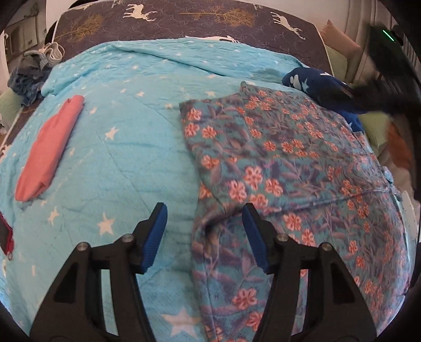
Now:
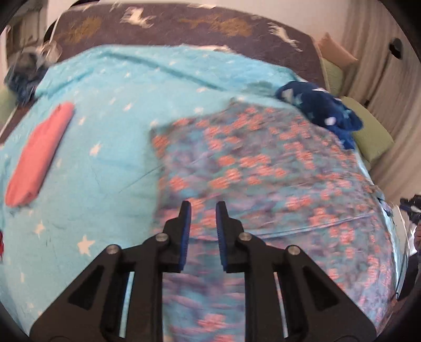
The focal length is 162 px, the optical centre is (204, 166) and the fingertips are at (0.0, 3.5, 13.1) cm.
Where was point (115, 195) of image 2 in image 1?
[135, 173]
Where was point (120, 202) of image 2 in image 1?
[141, 179]
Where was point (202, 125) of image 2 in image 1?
[217, 106]
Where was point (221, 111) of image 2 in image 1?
[233, 94]
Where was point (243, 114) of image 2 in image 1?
[254, 97]
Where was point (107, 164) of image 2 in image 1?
[125, 146]
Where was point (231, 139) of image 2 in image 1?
[246, 118]
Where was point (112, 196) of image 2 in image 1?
[132, 175]
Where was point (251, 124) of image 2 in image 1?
[263, 105]
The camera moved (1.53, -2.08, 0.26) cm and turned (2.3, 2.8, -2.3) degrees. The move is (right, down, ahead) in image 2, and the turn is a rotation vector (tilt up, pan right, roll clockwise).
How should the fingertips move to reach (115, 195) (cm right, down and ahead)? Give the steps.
In image 1: (135, 173)
Lens distortion: too large to triangulate
Depth by eye: about 15.6 cm
Right of the camera: about -9.7 cm
Down from the camera: about 3.2 cm
From the fingertips = (right, down, depth) - fingertips = (-9.7, 3.2, 15.6) - (0.0, 3.5, 13.1) = (-9.7, -0.3, 2.5) cm
Between the fingers? no
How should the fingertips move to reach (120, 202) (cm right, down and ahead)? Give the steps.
In image 1: (141, 179)
Lens distortion: too large to triangulate
Depth by eye: about 15.1 cm
Right of the camera: about -8.8 cm
Down from the camera: about 3.8 cm
From the fingertips = (right, down, depth) - fingertips = (-8.8, 3.8, 15.1) - (0.0, 3.5, 13.1) = (-8.8, 0.3, 2.0) cm
Between the fingers? no
